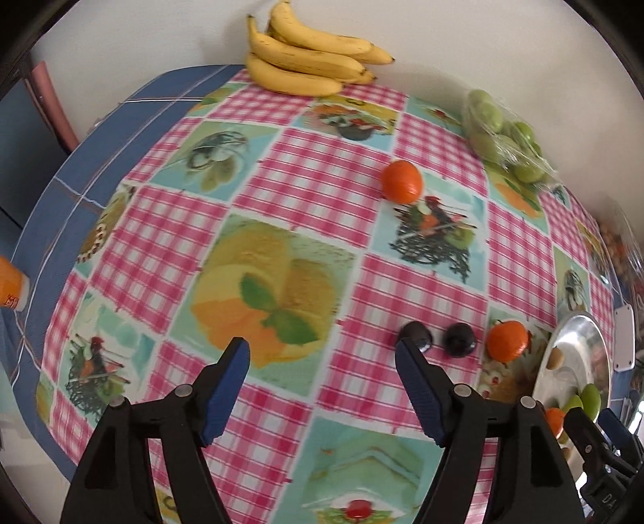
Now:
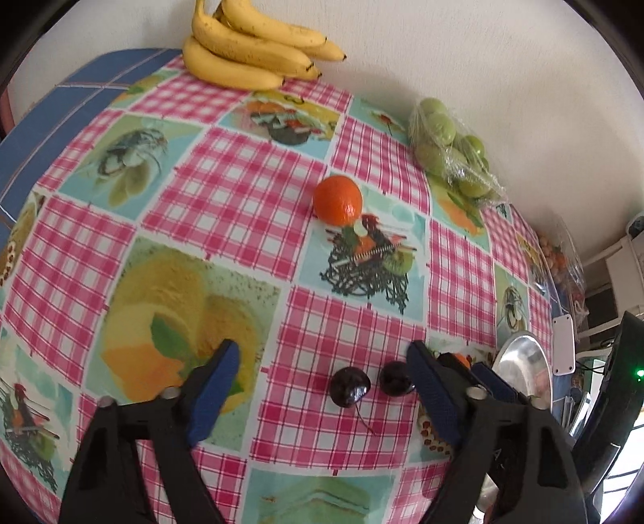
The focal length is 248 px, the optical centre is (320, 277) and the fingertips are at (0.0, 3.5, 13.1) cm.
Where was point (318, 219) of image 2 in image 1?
[387, 199]
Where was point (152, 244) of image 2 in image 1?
[243, 219]
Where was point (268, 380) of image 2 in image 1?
[341, 331]
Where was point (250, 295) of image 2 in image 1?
[330, 259]
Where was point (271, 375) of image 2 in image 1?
[344, 327]
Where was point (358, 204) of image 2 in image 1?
[420, 185]
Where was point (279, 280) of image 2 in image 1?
[354, 247]
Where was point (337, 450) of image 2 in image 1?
[398, 406]
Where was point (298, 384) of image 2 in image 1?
[368, 337]
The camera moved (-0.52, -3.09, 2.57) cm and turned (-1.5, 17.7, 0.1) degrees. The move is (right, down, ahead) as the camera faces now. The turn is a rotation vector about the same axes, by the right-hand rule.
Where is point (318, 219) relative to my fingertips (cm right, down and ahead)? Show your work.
Same point in image 1: (387, 199)
Lens distortion: too large to triangulate
Depth ~ 19.9 cm
Right of the camera ~ -0.2 cm
Down from the camera ~ -4.8 cm
Offset = (right, down, depth) - fingertips = (-0.2, -4.8, 19.9) - (0.0, 3.5, 13.1) = (-0.2, -8.3, 6.8) cm
Would the fingertips close on that exact spot? no
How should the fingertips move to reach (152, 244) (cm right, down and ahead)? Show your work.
Same point in image 1: (243, 219)
Lens distortion: noticeable, but triangulation still works here
Corrected for the turn = (243, 219) rotated by (1.5, -17.7, -0.1) degrees = (146, 202)
Disparity in y = 202 - 244 = -42 px
Pixels from centre = 202 - 277 = -75 px
Depth = (focal length * move down - pixels from centre * move ahead) / disparity = (248 * (-3.09) - (-75) * 2.57) / (-42) = (-766.32 - (-192.75)) / (-42) = -573.57 / (-42) = 13.7 cm
Right of the camera ~ -11.3 cm
Down from the camera ~ -2.2 cm
Offset = (right, down, depth) - fingertips = (-11.3, -2.2, 13.7) - (0.0, 3.5, 13.1) = (-11.3, -5.7, 0.6) cm
Would the fingertips close on that exact spot? no
